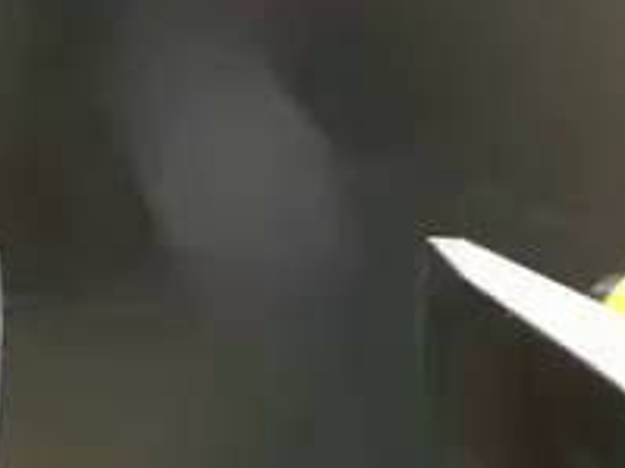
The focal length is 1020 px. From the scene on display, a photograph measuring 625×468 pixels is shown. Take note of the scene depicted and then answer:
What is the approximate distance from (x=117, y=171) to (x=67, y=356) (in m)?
0.055

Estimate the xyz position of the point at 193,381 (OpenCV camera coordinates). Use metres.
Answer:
(-0.028, 0.034, 0.240)

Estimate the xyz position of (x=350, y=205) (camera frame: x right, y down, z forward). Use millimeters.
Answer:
(9, -8, 269)

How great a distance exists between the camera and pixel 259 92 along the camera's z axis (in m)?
0.288

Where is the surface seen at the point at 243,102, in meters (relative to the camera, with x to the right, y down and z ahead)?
(-0.020, -0.037, 0.286)

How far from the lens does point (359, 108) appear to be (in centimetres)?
28.7

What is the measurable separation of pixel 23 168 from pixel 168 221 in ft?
0.144

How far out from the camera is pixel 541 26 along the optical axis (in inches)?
12.11

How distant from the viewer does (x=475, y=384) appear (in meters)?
0.097

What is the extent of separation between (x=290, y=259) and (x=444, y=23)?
0.309 feet

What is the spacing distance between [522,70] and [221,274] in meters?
0.108

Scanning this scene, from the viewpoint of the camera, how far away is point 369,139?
0.281m

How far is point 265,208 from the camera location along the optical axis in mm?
267

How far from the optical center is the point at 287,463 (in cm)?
23.1

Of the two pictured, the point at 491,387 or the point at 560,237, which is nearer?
the point at 491,387

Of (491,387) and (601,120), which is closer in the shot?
(491,387)

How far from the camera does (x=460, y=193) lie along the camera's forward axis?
0.897ft

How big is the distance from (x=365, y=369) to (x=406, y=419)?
1.4 centimetres

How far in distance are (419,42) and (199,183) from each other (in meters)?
0.081

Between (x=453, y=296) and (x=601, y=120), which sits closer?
(x=453, y=296)

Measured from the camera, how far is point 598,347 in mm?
84
